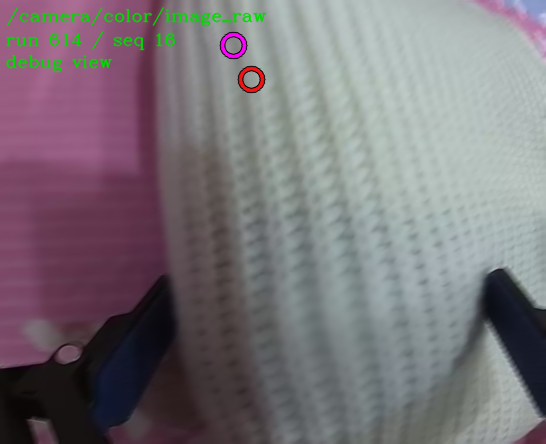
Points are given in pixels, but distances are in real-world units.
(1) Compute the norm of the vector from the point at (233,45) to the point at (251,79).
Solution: 1.5 cm
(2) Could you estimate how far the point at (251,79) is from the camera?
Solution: 10.0 cm
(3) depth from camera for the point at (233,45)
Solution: 10.3 cm
